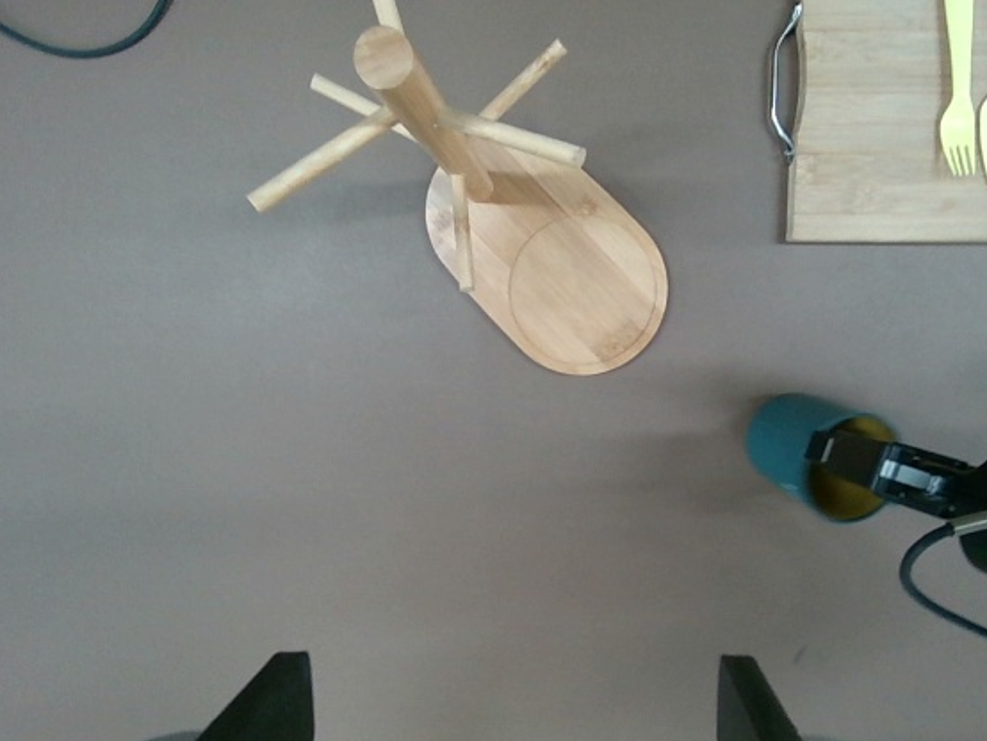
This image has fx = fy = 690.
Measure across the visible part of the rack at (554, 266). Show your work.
Real span ≈ 28.4 cm
Edge pixels: (318, 76), (665, 266)
Span in pixels = √((665 − 318)² + (266 − 76)²) = 396 px
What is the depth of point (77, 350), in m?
0.59
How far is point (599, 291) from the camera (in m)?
0.56
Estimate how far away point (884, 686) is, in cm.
62.1
